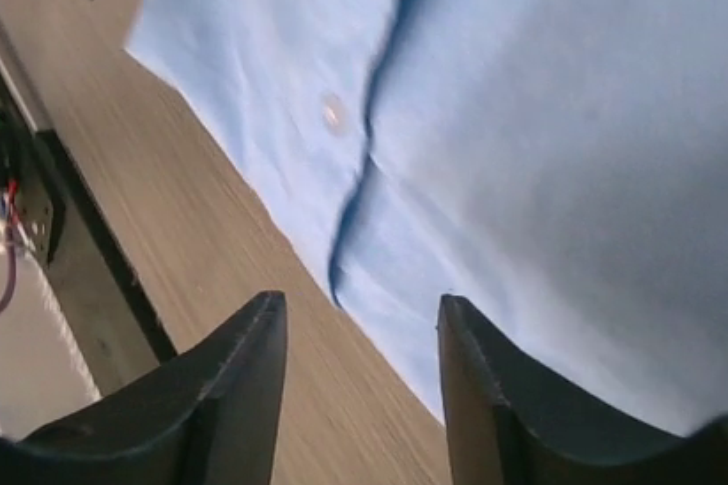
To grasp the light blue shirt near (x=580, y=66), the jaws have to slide right.
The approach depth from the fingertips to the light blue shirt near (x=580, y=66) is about 0.045 meters.
